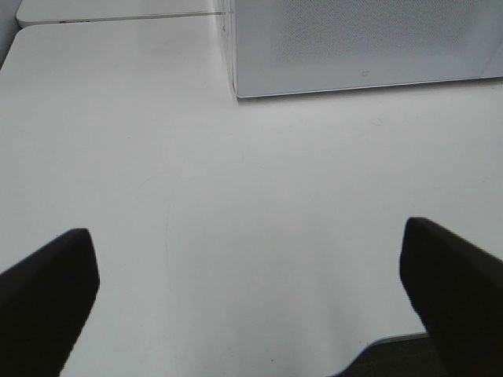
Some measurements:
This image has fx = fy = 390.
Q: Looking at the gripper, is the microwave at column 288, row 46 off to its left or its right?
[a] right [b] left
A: a
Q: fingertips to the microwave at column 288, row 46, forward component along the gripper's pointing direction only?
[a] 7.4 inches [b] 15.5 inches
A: b
